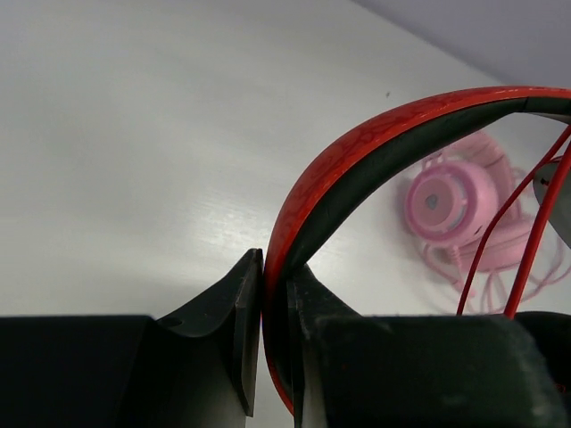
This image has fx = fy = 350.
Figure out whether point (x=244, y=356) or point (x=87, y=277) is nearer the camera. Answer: I'd say point (x=244, y=356).
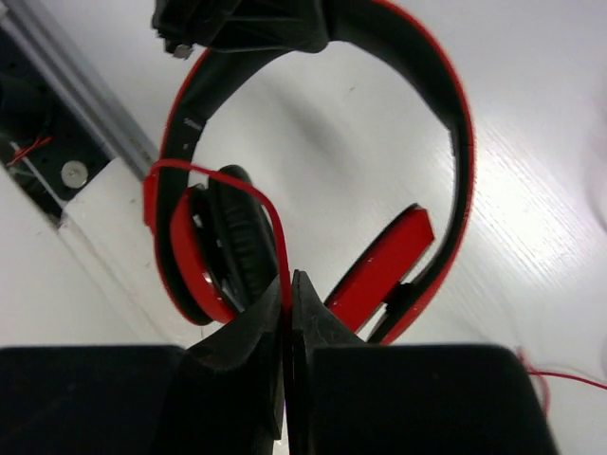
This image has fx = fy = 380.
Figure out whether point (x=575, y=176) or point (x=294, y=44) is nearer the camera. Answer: I'd say point (x=294, y=44).
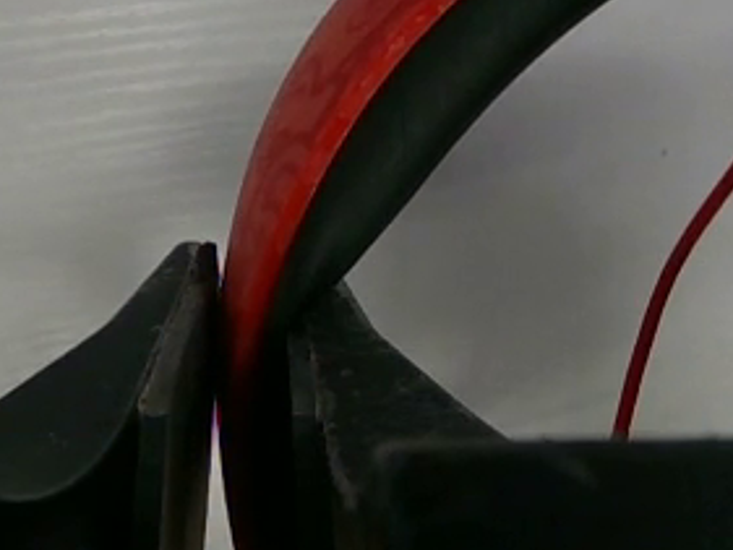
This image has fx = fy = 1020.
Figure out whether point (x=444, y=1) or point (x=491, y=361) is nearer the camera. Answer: I'd say point (x=444, y=1).
